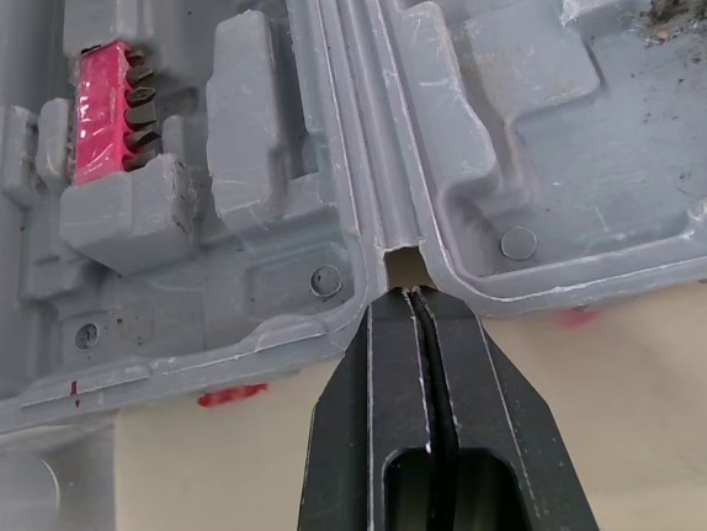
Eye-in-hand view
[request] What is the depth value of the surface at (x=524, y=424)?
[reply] Looks like 2.4 in.
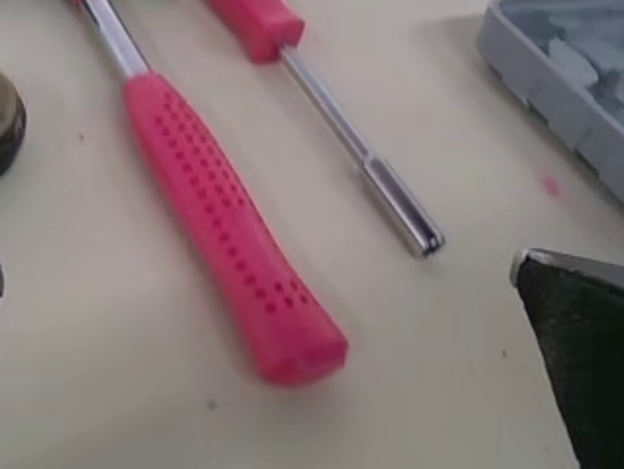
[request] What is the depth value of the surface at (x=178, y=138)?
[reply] Looks like 7.8 in.
